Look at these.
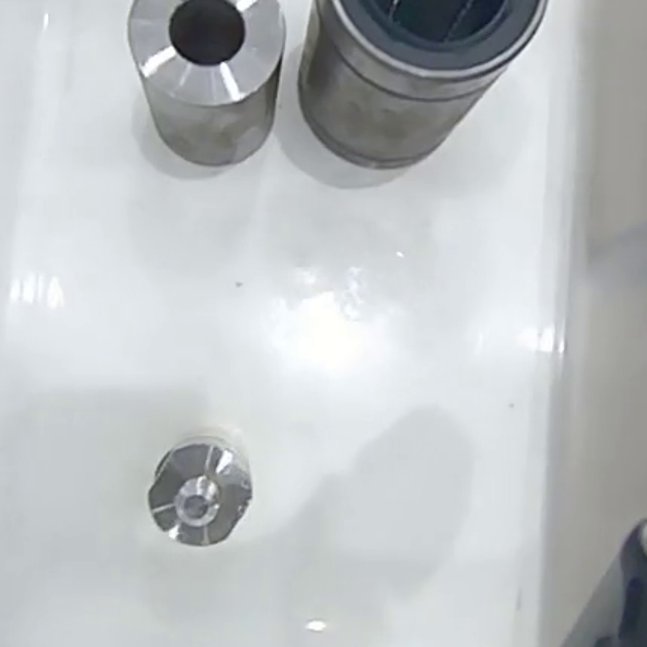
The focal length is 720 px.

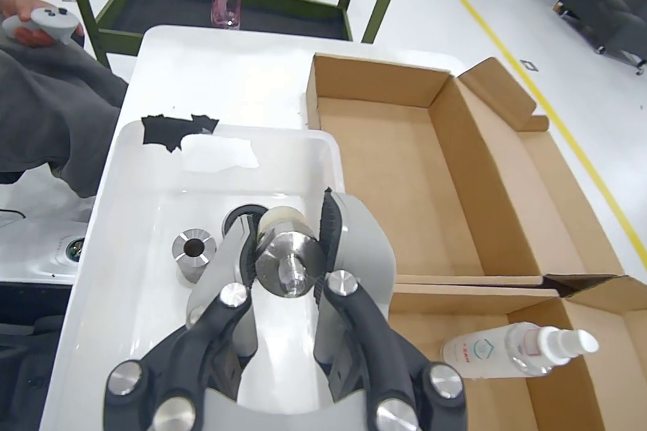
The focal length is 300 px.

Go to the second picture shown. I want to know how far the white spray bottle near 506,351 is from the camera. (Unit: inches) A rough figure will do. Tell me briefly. Around 8 inches.
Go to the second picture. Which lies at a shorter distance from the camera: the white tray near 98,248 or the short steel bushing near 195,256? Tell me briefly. It's the white tray.
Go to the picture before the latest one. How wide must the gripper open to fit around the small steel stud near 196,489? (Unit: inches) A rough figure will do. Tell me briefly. 1 inch, roughly.
